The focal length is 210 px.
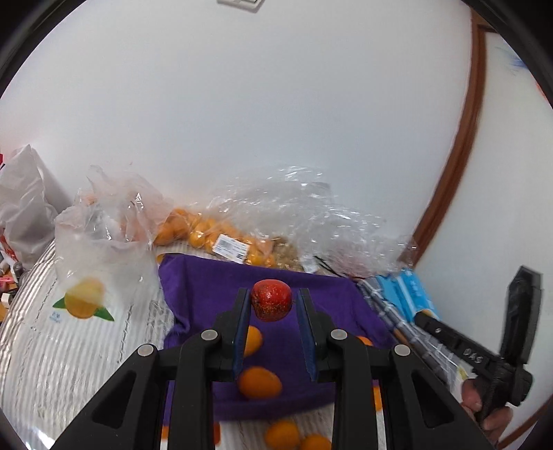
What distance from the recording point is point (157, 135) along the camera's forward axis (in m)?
0.327

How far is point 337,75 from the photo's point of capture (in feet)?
1.125

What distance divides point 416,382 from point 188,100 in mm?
457

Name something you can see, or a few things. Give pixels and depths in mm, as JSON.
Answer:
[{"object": "purple towel-lined tray", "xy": [211, 287], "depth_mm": 289}, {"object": "small red fruit", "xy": [271, 299], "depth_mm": 116}]

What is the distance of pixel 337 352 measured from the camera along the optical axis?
0.237ft

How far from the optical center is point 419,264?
65.4cm

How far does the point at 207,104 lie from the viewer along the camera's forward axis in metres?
0.326

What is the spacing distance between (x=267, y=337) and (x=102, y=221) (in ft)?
0.833

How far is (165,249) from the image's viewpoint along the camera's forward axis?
331 millimetres

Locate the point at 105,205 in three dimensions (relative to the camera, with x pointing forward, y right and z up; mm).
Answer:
(182, -187, 39)

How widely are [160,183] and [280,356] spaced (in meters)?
0.376

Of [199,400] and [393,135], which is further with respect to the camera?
[393,135]

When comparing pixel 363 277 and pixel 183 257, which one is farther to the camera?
pixel 363 277

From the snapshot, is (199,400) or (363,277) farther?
(363,277)

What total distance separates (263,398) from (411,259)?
0.623 metres

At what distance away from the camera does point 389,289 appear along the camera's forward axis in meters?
0.431

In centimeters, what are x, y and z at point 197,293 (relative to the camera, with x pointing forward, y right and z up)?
(27.0, -10.3, -7.2)

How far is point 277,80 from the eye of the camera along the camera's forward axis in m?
0.330
